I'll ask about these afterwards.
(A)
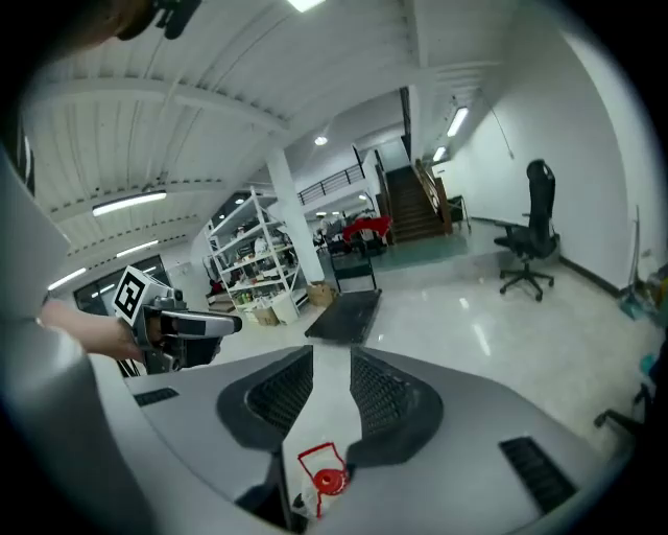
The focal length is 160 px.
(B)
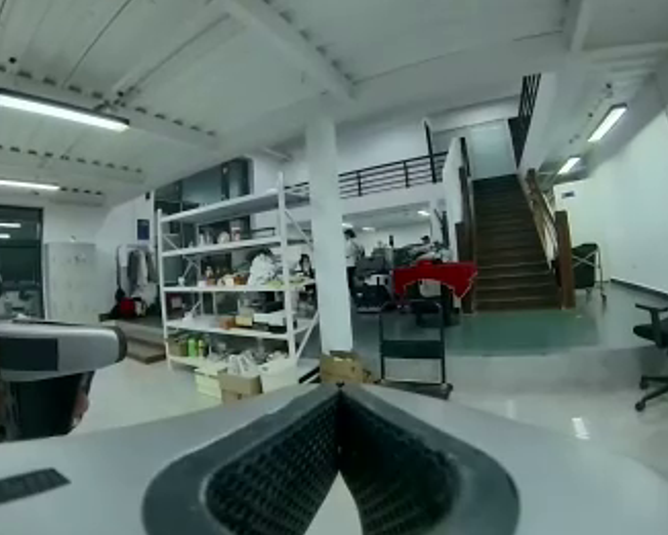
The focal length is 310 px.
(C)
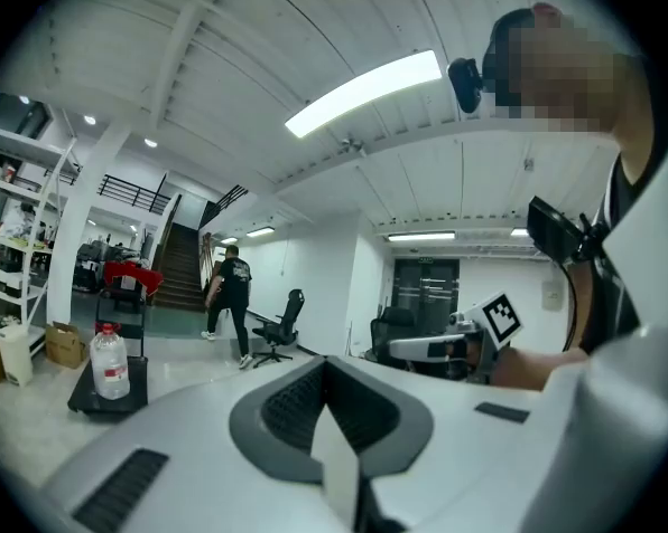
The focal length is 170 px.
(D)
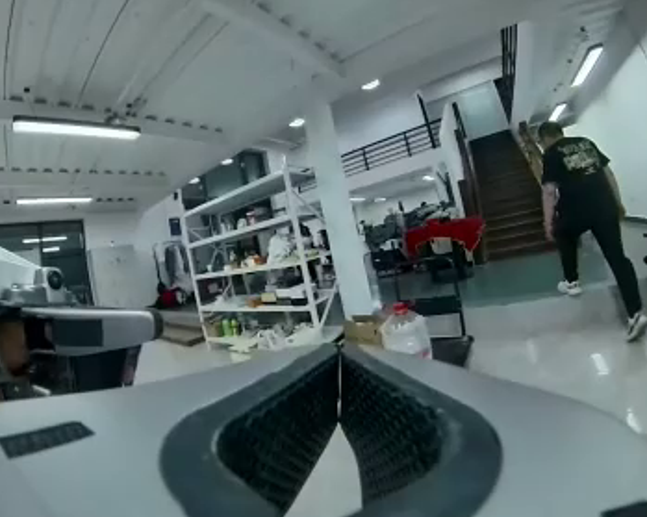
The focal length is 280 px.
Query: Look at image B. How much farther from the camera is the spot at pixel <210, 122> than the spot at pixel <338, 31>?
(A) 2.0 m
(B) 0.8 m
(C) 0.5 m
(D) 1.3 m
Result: (D) 1.3 m
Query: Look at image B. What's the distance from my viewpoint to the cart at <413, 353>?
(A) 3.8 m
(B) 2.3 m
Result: (B) 2.3 m
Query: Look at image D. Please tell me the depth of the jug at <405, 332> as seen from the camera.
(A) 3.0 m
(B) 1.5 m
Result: (B) 1.5 m
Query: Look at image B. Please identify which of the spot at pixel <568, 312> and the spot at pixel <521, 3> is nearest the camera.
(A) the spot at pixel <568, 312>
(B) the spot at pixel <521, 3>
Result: (B) the spot at pixel <521, 3>
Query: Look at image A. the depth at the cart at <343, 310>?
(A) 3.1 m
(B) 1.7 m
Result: (B) 1.7 m
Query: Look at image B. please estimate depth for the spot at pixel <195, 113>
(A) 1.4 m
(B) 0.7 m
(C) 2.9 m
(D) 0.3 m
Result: (C) 2.9 m
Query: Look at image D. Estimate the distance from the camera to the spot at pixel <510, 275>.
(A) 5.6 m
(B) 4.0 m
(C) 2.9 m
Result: (C) 2.9 m
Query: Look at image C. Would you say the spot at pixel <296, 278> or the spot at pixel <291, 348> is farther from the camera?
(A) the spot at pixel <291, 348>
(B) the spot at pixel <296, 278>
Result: (B) the spot at pixel <296, 278>
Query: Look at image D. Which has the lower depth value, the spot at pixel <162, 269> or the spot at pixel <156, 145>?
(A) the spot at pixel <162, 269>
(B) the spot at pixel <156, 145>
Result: (B) the spot at pixel <156, 145>
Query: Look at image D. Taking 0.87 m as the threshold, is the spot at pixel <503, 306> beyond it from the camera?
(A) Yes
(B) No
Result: (A) Yes
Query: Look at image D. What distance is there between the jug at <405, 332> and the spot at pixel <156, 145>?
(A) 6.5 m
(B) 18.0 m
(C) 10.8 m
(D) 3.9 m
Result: (D) 3.9 m
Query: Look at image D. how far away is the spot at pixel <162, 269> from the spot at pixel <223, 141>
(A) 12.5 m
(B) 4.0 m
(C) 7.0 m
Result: (B) 4.0 m
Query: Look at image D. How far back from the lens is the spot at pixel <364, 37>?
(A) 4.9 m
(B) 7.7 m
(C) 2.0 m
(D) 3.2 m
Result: (C) 2.0 m
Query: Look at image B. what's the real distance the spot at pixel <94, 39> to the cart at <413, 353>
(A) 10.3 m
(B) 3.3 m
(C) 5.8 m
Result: (B) 3.3 m
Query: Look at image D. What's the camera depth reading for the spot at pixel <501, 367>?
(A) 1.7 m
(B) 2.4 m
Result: (A) 1.7 m
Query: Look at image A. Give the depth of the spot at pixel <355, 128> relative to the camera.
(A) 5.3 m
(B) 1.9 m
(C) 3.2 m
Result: (A) 5.3 m
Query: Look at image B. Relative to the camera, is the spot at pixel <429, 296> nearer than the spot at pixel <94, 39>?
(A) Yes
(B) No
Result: (B) No
